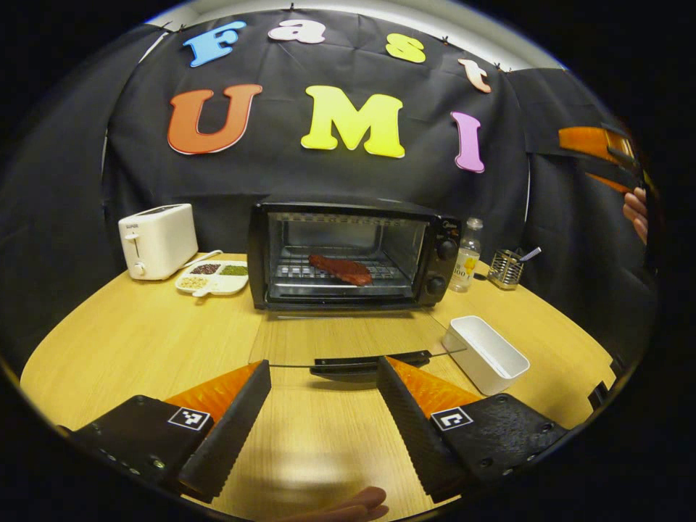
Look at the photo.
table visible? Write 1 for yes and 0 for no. 1
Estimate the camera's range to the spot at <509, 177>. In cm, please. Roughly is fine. About 76 cm.
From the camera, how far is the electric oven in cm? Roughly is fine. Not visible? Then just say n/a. Estimated at 54 cm.
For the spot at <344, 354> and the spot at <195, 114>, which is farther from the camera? The spot at <195, 114>, I'd say.
